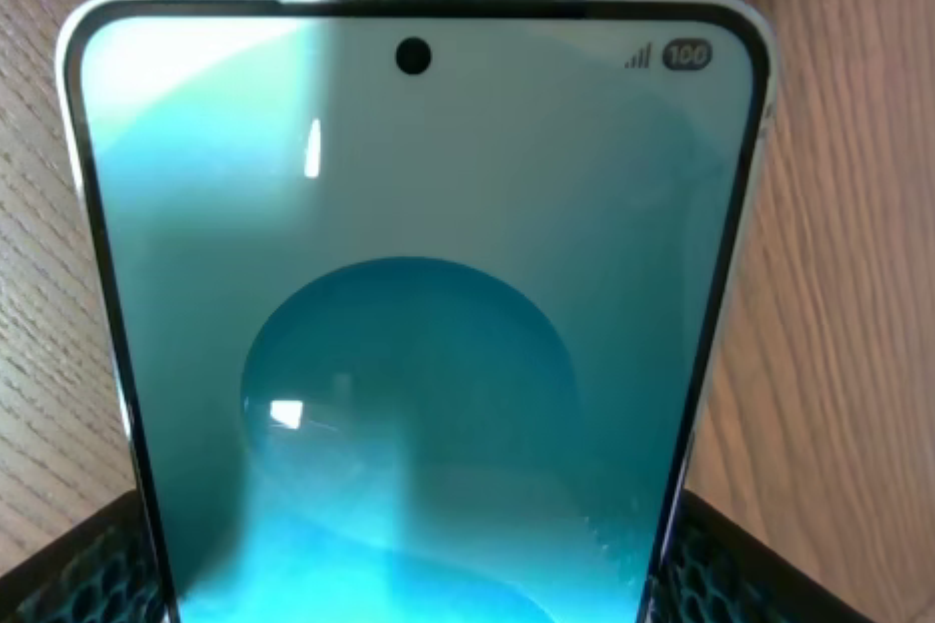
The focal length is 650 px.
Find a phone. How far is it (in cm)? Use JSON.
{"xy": [417, 181], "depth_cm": 6.8}
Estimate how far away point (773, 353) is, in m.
0.250
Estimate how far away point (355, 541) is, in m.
0.086
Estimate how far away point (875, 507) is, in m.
0.330
